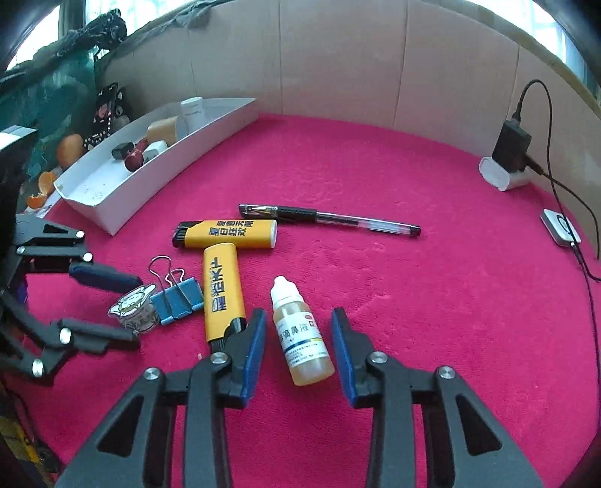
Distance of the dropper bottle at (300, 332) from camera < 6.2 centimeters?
No.
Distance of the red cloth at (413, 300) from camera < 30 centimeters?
Yes.
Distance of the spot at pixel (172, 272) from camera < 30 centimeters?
Yes.
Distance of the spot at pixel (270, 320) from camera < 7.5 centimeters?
No.
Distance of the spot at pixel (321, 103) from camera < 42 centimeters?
Yes.
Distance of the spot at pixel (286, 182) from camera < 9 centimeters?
No.
